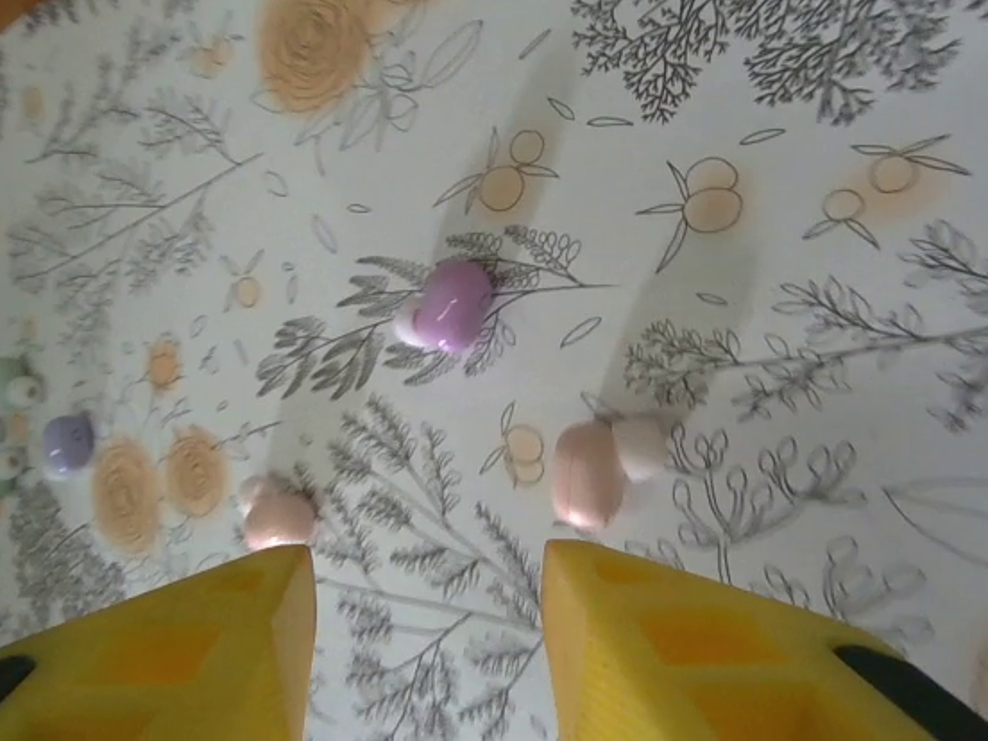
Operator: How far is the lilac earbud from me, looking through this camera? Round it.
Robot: 16 cm
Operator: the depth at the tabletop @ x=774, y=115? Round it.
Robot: 13 cm
